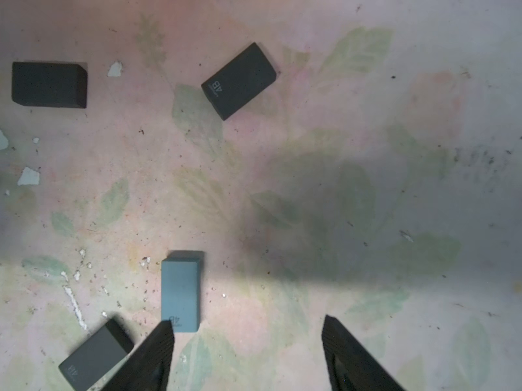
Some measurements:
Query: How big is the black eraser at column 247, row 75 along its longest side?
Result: ~4.5 centimeters.
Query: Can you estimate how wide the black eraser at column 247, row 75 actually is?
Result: ~2.7 centimeters.
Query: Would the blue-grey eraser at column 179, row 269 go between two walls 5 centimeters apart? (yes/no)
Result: Yes.
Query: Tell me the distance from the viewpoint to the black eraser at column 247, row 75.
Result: ~14.4 centimeters.
